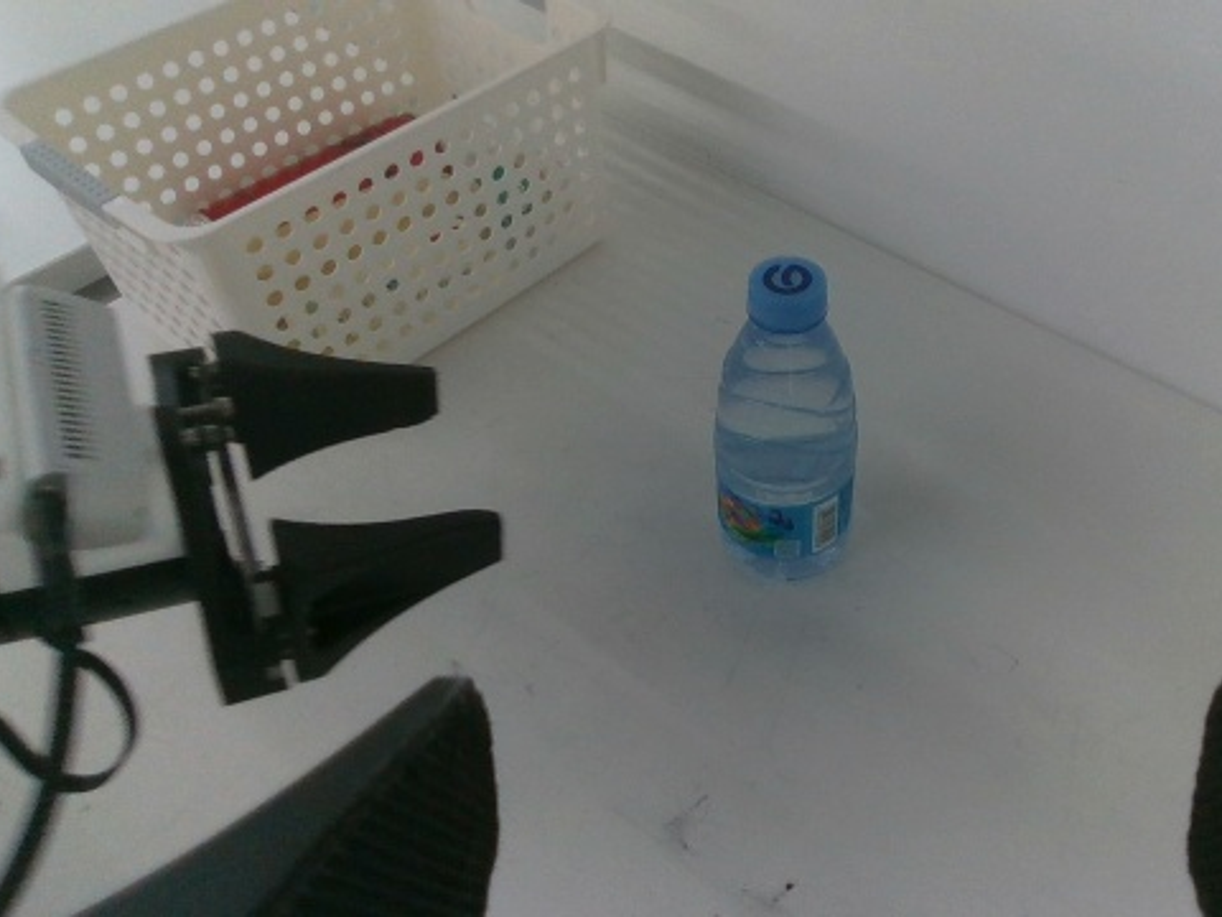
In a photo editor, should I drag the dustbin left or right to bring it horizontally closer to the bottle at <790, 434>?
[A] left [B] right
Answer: [B] right
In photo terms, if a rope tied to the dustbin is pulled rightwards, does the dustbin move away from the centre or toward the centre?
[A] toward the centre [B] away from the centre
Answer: [A] toward the centre
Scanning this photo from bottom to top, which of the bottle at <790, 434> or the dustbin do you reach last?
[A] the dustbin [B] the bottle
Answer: [A] the dustbin
